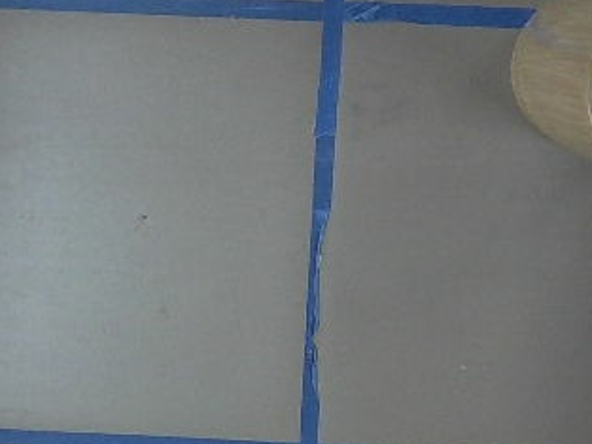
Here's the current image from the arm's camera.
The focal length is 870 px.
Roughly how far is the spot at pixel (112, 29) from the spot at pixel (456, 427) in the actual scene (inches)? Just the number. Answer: 11.1
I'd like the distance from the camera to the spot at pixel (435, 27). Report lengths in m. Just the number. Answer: 0.433
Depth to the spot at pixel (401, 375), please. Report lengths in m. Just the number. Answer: 0.479
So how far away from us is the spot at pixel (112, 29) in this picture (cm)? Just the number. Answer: 43.9
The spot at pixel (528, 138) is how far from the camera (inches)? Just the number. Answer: 17.5
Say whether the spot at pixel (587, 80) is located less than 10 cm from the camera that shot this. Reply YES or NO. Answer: NO
